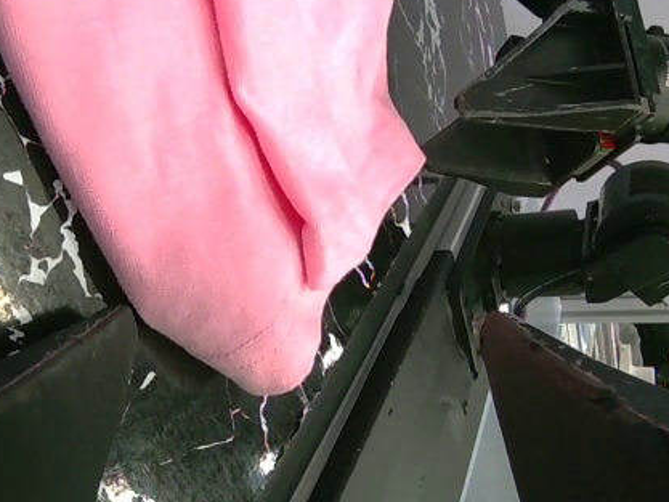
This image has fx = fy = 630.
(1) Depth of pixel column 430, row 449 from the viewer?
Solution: About 13.6 in
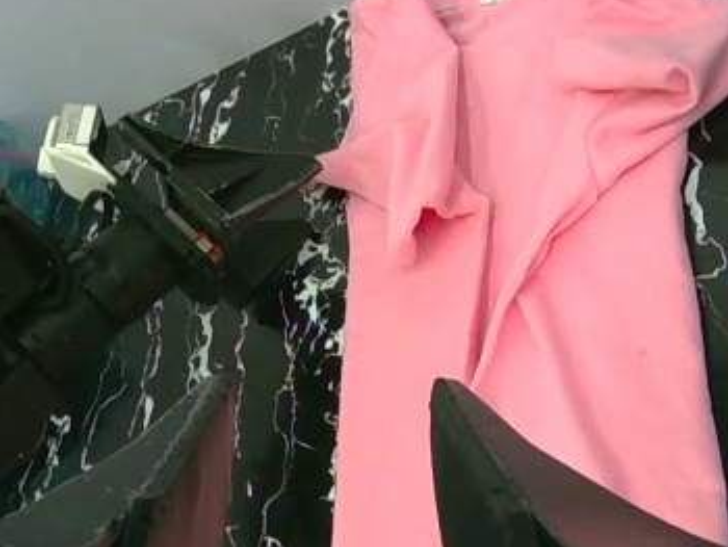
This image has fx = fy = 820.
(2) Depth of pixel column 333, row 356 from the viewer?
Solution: About 21.0 in
